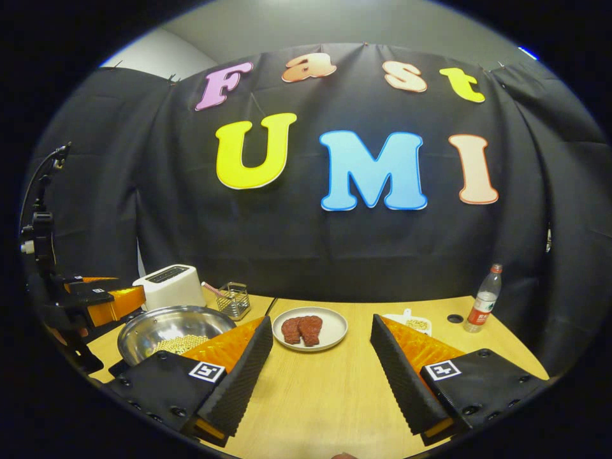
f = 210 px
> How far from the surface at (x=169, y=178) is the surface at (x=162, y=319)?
72.6cm
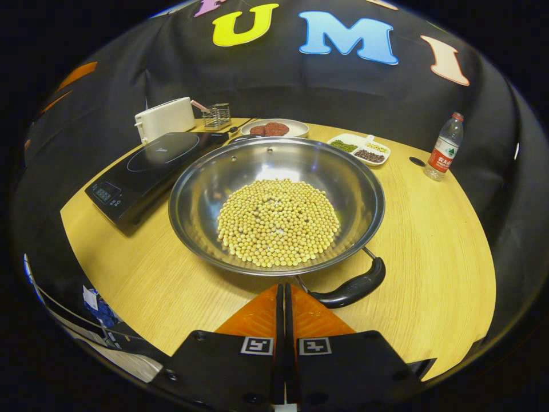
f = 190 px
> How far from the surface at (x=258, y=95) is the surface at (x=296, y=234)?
72.5cm
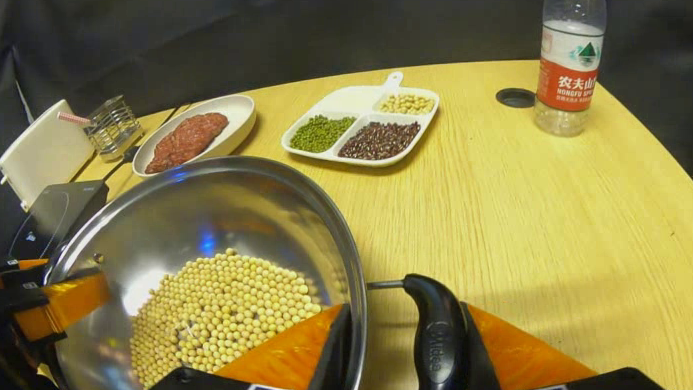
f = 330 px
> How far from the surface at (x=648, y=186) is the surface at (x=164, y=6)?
85.5cm
